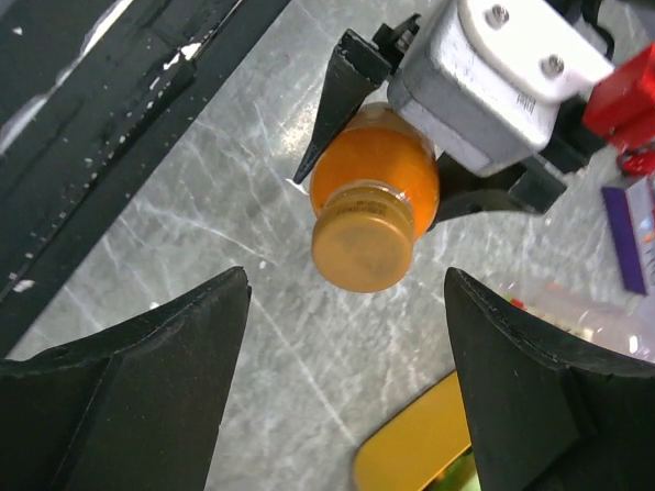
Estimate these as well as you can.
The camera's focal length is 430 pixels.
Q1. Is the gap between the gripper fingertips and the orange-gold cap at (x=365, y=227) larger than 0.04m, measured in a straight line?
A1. no

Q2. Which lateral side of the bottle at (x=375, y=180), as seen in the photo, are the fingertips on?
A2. left

